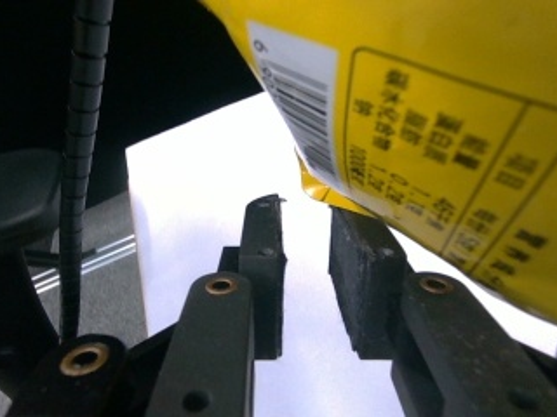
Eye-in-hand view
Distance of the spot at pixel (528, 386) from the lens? 2 inches
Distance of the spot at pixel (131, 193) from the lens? 12 inches
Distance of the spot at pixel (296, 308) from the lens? 8 inches
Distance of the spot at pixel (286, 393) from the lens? 7 inches
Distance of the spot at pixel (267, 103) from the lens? 14 inches
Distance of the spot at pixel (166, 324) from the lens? 9 inches
